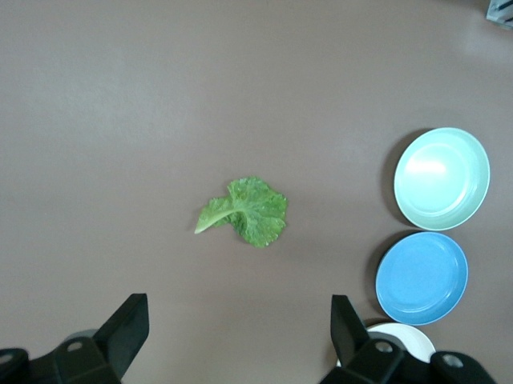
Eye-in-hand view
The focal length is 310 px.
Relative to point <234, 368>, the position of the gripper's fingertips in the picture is higher.
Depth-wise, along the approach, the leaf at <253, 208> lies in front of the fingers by 16 inches.
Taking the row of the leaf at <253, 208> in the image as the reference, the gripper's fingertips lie below it.
